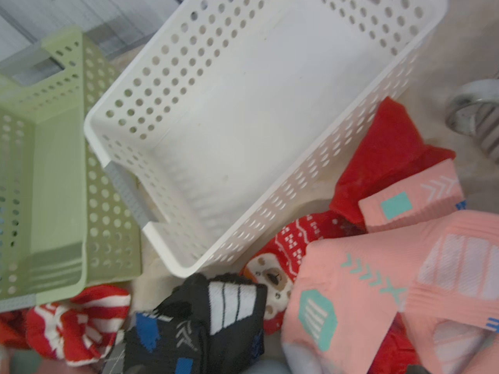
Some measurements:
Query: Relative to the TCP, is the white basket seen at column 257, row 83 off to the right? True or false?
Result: false
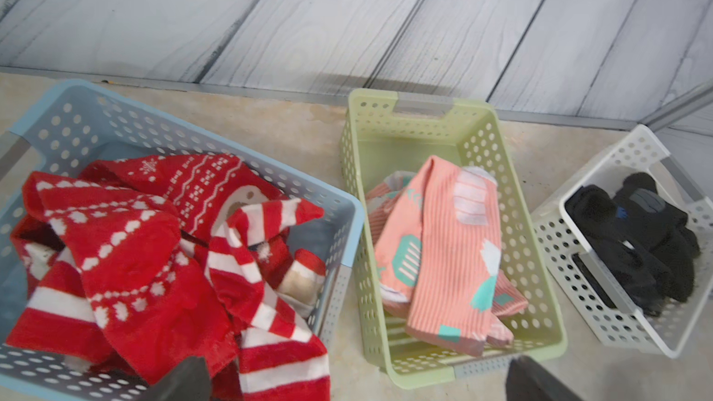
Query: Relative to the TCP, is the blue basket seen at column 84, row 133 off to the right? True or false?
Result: false
